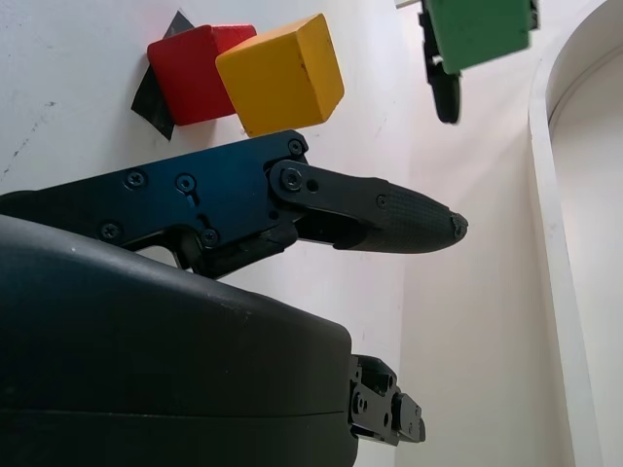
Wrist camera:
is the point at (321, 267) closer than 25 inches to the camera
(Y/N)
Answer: Y
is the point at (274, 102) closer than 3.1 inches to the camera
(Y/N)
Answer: N
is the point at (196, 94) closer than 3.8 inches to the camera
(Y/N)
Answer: N
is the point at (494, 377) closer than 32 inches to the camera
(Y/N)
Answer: Y
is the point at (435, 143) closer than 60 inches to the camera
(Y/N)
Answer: Y
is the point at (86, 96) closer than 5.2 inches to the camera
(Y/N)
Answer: N
